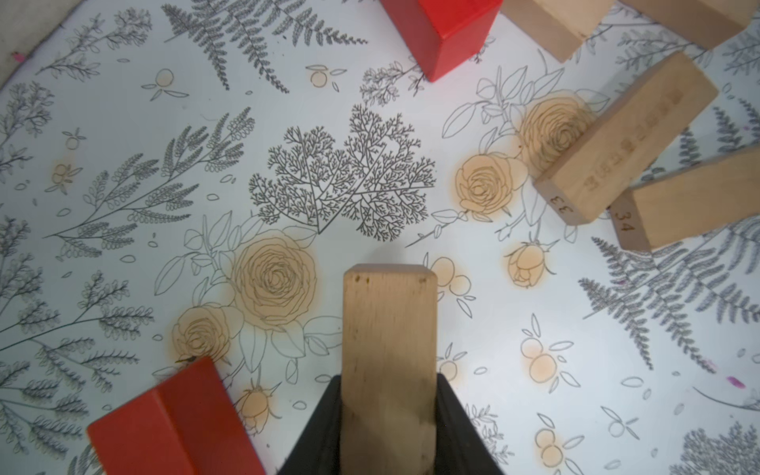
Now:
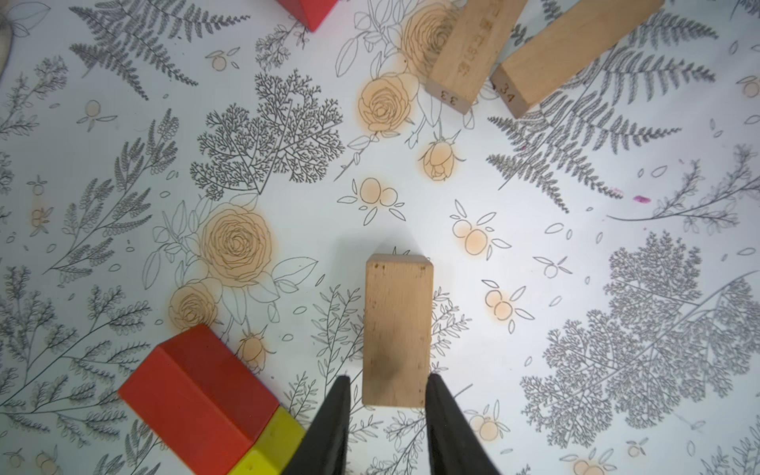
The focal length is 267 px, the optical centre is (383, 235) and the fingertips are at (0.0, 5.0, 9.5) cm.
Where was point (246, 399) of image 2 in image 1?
[230, 463]
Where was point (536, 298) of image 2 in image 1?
[593, 454]
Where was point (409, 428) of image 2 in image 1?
out of view
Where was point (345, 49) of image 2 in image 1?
[459, 112]
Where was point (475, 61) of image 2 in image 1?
[606, 180]
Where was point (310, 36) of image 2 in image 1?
[426, 85]
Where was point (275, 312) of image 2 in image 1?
[295, 371]
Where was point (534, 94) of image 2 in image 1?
[661, 237]
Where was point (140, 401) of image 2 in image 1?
[109, 451]
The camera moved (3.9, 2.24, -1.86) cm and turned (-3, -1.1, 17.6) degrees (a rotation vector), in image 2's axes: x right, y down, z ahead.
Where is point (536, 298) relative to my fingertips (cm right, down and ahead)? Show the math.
Same point in image 1: (593, 454)
Lens distortion: small
Without the rotation = (593, 454) rotated by (3, 1.1, -17.6) degrees = (648, 363)
Disparity in x = 648 - 536 = 112 px
Pixels from centre = 648 - 383 = 265 px
Depth = (focal length × move right - pixels from centre × move ahead) / disparity = (267 × 3.9 - 265 × (-1.86)) / 112 = (1041.3 - (-492.9)) / 112 = 1534.2 / 112 = 13.7 cm
Right of the camera ≈ 7.9 cm
Down from the camera ≈ 3.0 cm
From the fingertips = (right, down, depth) - fingertips = (7.9, 3.0, 13.7) - (0.0, 5.0, 9.5) = (7.9, -2.0, 4.2) cm
Between the fingers? no
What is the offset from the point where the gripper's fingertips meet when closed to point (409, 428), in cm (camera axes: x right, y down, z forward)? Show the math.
Same point in image 1: out of view, so can't triangulate
Depth by eye ≈ 14.5 cm
Right of the camera ≈ 1.4 cm
Down from the camera ≈ 9.8 cm
From the fingertips = (right, down, depth) - fingertips = (1.4, 9.8, 14.5) - (0.0, 5.0, 9.5) = (1.4, 4.8, 5.0) cm
Between the fingers? no
